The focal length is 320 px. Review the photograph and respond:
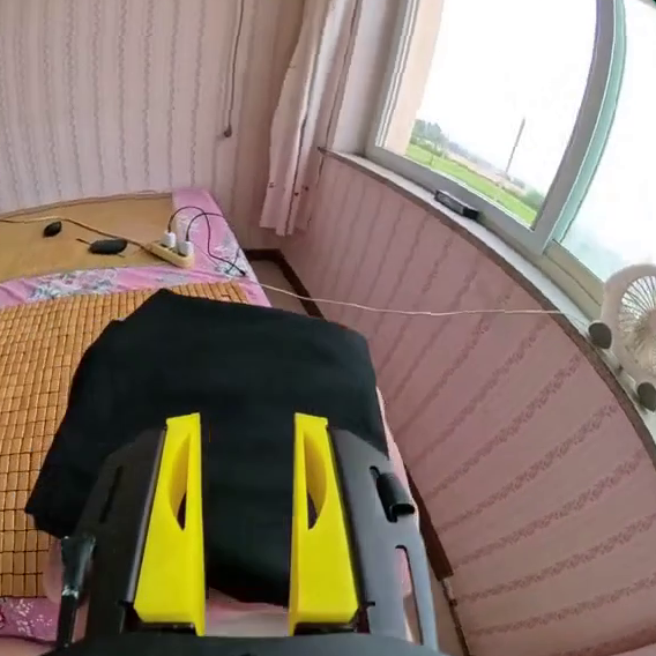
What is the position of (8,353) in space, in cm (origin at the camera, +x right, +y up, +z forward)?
(-77.2, -0.9, 54.1)

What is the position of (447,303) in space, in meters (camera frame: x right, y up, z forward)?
(0.415, 0.098, 1.127)

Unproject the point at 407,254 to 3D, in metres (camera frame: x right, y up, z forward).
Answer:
(0.313, 0.292, 1.290)

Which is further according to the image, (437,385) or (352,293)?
(352,293)

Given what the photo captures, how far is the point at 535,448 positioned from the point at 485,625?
67.3cm

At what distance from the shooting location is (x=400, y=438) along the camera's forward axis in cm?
131.7

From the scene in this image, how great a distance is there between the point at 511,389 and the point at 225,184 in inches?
71.94

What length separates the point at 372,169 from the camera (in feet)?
4.671

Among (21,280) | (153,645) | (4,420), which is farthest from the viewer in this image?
(21,280)

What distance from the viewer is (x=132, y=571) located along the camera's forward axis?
45mm

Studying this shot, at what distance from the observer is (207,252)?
1144 mm

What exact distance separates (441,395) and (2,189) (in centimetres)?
232.5

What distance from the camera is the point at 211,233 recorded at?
4.197 feet

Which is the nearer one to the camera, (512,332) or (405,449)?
(512,332)

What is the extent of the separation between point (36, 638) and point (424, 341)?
1358 millimetres

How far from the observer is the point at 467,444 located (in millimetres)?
1021

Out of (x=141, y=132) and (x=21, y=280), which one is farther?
(x=141, y=132)

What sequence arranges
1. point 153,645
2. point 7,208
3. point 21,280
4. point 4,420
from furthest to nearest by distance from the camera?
point 7,208
point 21,280
point 4,420
point 153,645

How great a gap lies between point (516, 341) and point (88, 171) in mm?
2047

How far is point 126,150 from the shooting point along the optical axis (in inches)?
56.75

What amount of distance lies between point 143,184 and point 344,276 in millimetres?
1231

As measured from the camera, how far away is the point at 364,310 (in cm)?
154.6

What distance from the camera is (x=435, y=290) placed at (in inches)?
46.16
